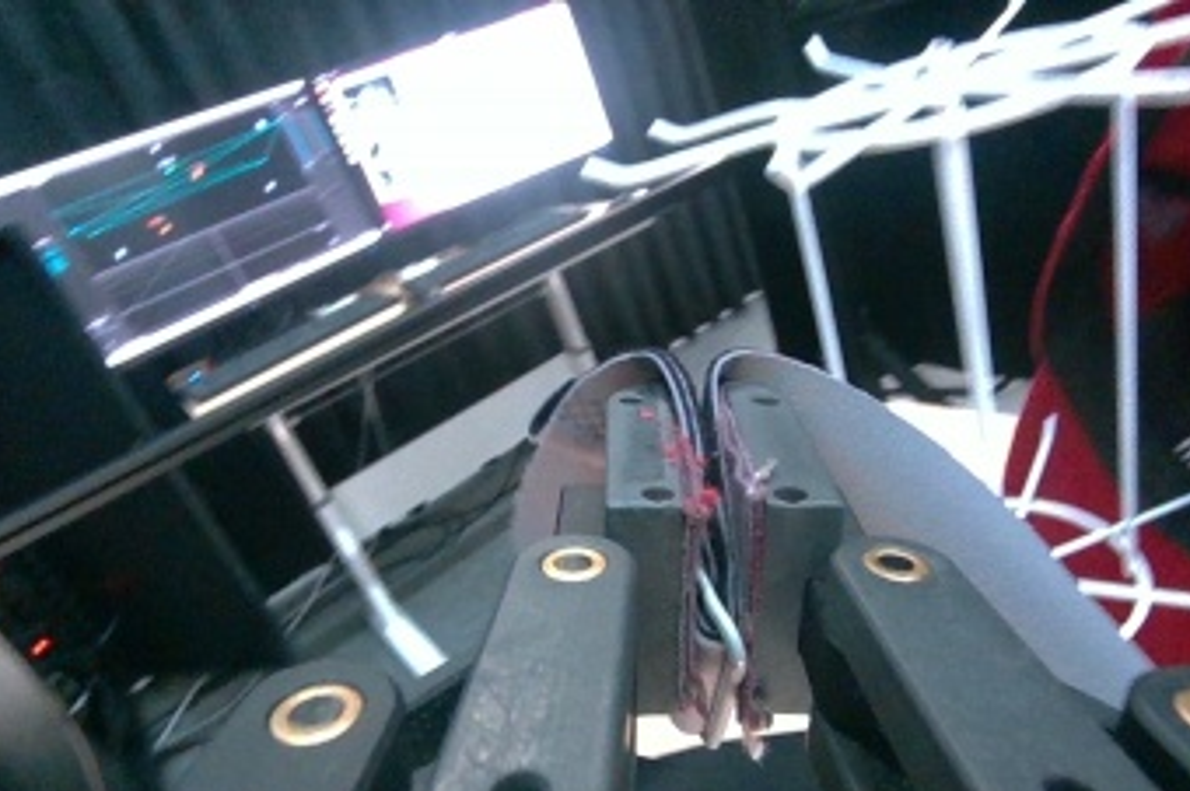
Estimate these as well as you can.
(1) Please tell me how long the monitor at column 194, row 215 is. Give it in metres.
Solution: Approximately 0.575 m.
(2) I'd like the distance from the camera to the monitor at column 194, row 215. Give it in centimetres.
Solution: It's about 144.1 cm away.
